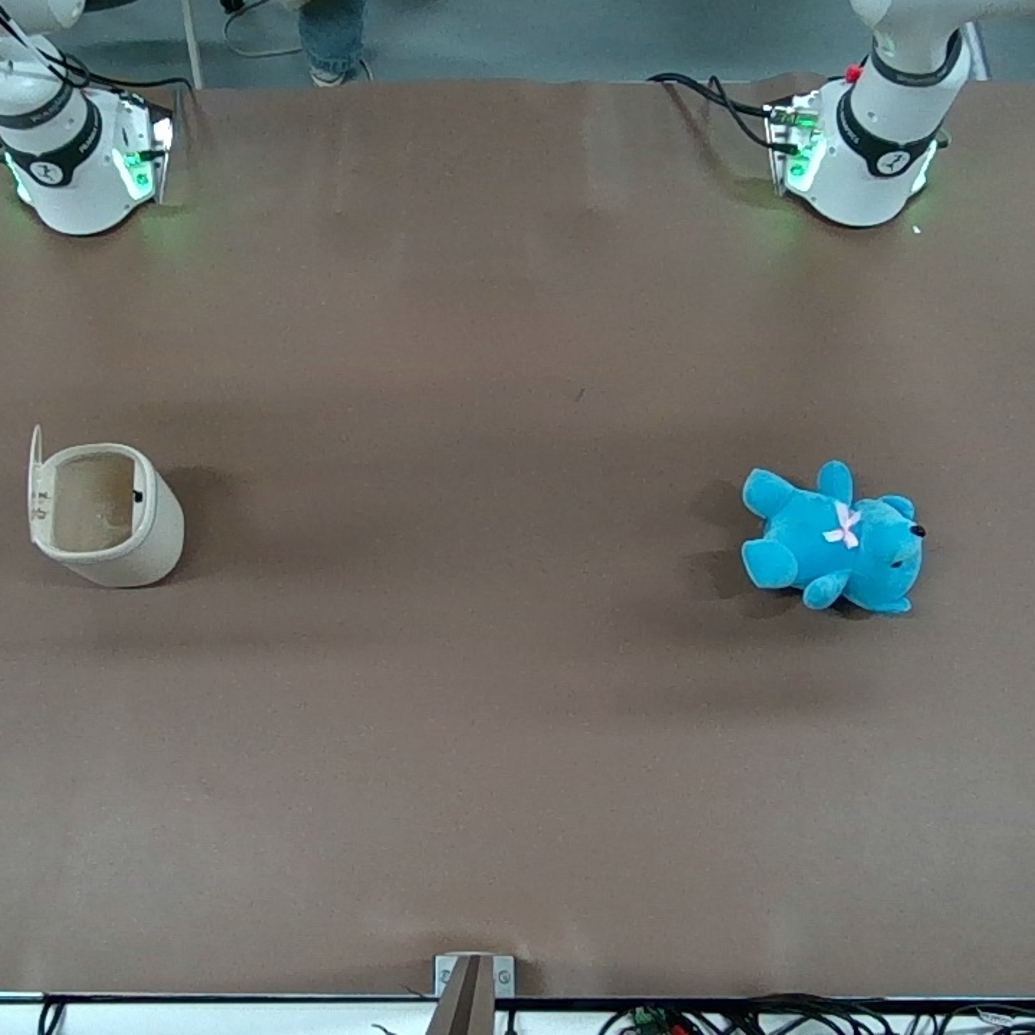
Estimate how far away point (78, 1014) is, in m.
0.965
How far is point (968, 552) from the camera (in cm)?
111.1
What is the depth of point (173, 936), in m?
0.982
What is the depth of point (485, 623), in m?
1.093
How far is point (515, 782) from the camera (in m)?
1.027
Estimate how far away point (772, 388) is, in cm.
119.5
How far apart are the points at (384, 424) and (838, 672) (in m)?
0.607
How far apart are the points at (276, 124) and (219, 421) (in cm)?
47.1
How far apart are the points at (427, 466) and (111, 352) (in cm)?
44.6
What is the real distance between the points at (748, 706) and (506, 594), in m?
0.297
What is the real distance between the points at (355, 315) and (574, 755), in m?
0.622
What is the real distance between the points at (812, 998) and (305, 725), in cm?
58.4
